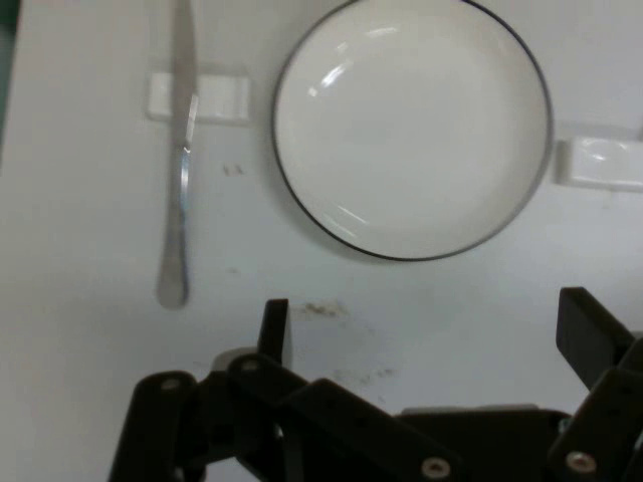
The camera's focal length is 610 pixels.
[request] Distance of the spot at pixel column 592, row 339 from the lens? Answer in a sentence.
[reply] The spot at pixel column 592, row 339 has a depth from the camera of 15.9cm.
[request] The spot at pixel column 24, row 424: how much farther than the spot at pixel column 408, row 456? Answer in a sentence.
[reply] In this image, the spot at pixel column 24, row 424 is behind the spot at pixel column 408, row 456 by roughly 34.5cm.
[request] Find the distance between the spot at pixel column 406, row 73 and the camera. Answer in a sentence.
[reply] In camera coordinates, the spot at pixel column 406, row 73 has a depth of 42.9cm.
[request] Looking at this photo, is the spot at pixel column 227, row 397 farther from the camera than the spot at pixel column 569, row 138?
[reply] No
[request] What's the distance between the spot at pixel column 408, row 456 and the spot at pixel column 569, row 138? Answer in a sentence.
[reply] The estimated distance from the spot at pixel column 569, row 138 to the spot at pixel column 408, row 456 is 37.9cm.
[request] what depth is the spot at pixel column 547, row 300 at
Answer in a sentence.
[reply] The spot at pixel column 547, row 300 appears at a camera distance of 41.8cm.
